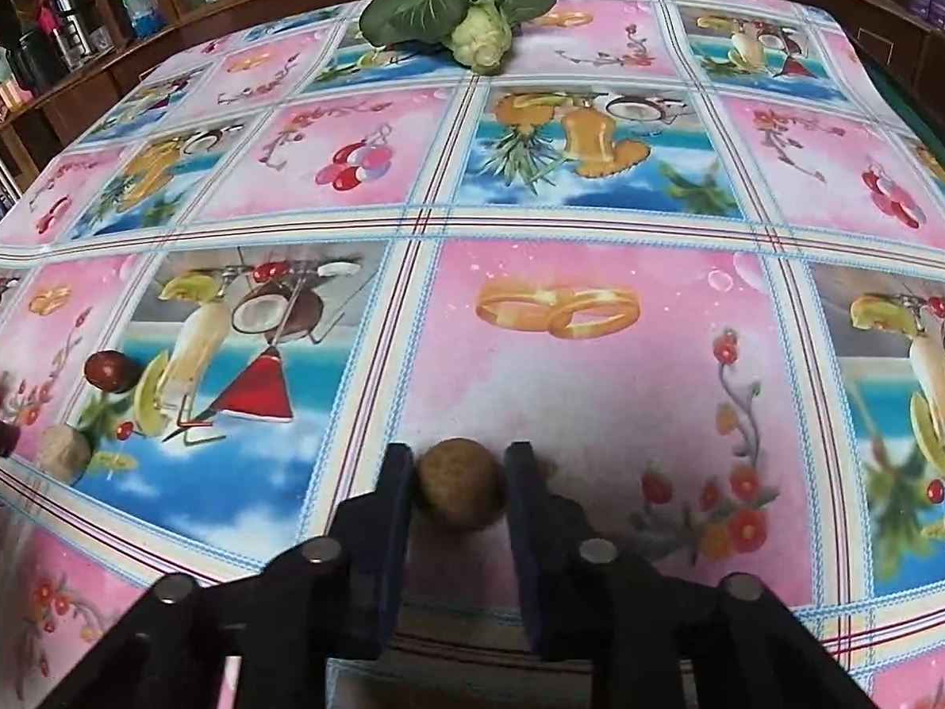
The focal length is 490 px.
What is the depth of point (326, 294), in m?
0.17
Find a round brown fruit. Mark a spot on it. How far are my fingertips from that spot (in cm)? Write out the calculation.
Where the fingertips would meet: at (458, 471), depth ≈ 12.9 cm
Round brown fruit: at (461, 483), depth ≈ 10.7 cm
Ahead = object depth - fingertip depth = 10.7 - 12.9 = -2.2 cm
Right of the fingertips ≈ 0.0 cm
Down from the fingertips ≈ -0.4 cm
Total distance = √(ahead² + right² + down²) = √((-2.2)² + 0.0² + (-0.4)²) = 2.2 cm
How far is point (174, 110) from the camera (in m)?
0.35
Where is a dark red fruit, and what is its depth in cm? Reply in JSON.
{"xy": [113, 371], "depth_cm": 15.3}
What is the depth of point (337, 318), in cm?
16.3
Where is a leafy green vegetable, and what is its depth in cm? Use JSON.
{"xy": [461, 13], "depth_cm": 25.0}
